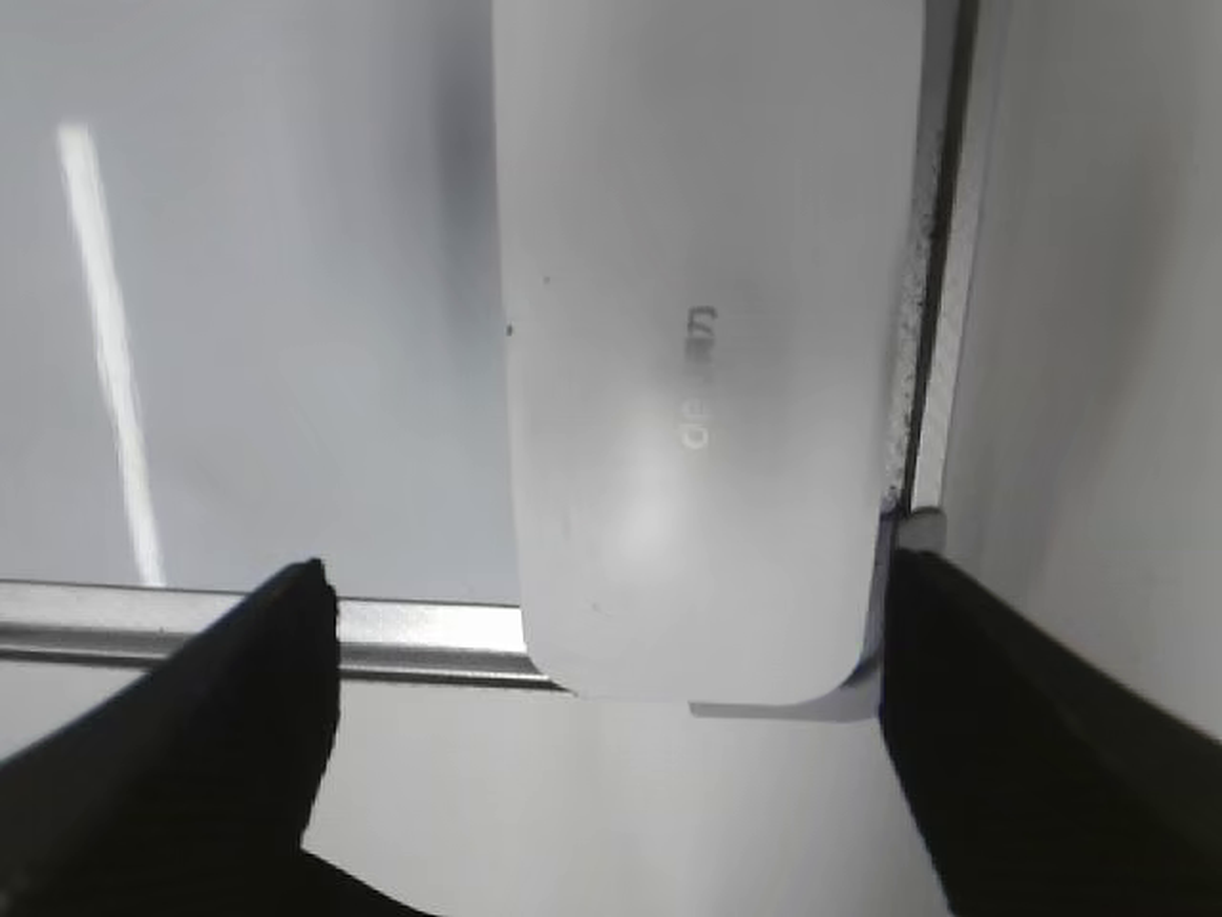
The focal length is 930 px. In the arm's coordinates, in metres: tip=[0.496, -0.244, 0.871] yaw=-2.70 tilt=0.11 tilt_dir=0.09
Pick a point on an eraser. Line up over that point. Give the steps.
Eraser: pixel (697, 342)
Spot straight below the gripper: (630, 450)
Error right in the picture ≈ 0.012 m
Error up in the picture ≈ 0.020 m
Picture right, in the arm's axes = (cos(yaw), sin(yaw)) = (cos(-2.70), sin(-2.70)) = (-0.904, -0.427)
Picture up, in the arm's axes = (-sin(yaw), cos(yaw)) = (0.427, -0.904)
Move = error right * picture right + error up * picture up = 0.012 * (-0.904, -0.427) + 0.020 * (0.427, -0.904) = (-0.002, -0.023) m
Target = tip + move = (0.496, -0.244) + (-0.002, -0.023) = (0.494, -0.267) m
Length of the move = sqrt((-0.002)^2 + (-0.023)^2) = 0.023 m
Lined up to begin with (within 0.02 m)? 0.023 >= 0.02, so no
